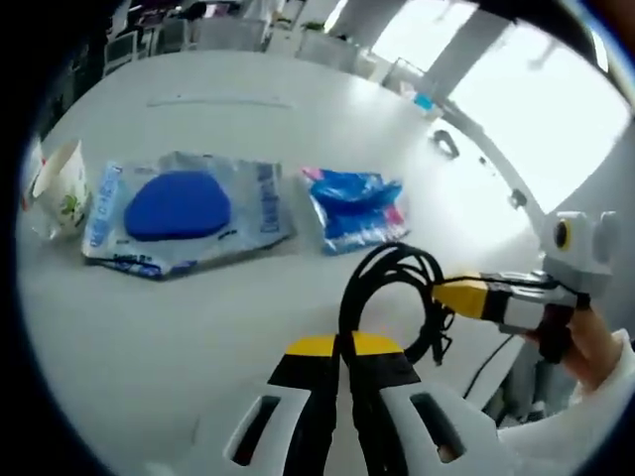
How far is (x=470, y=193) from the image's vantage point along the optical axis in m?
0.500

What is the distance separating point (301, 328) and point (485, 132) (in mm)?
2433

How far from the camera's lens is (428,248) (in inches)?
10.83

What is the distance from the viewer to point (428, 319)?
0.161m

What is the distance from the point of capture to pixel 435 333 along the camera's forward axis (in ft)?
0.509

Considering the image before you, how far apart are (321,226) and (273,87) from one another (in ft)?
1.315

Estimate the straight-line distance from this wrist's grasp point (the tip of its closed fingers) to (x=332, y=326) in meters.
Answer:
0.047

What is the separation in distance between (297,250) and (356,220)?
3.04 inches

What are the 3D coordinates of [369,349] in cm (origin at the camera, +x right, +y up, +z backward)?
(1.4, -4.7, -8.4)

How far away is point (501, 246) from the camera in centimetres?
43.4

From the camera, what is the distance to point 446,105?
1.838m

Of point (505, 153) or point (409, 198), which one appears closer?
point (409, 198)

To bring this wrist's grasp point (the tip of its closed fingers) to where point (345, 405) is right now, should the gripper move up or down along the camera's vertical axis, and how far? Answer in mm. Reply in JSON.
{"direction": "down", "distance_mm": 79}

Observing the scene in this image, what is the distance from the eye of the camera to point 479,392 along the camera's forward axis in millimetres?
184

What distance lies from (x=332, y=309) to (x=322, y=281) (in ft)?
0.089

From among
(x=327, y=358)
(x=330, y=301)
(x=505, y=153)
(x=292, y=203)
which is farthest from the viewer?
(x=505, y=153)

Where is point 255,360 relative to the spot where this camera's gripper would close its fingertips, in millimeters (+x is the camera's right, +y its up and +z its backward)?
(-57, -35, -4)

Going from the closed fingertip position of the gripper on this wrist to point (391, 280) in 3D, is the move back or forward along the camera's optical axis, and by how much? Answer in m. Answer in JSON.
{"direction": "forward", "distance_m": 0.038}

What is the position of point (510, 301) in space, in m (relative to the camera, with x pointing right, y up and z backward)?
(0.130, -0.044, -0.114)

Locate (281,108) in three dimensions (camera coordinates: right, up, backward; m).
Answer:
(-0.103, 0.248, -0.319)

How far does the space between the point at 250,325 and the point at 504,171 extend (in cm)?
226.4

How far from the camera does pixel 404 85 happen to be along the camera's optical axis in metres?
1.177

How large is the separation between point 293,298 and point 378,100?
2.402ft

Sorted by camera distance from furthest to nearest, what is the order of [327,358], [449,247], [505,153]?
[505,153], [449,247], [327,358]

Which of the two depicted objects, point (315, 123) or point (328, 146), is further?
point (315, 123)

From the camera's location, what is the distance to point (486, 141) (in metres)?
1.556
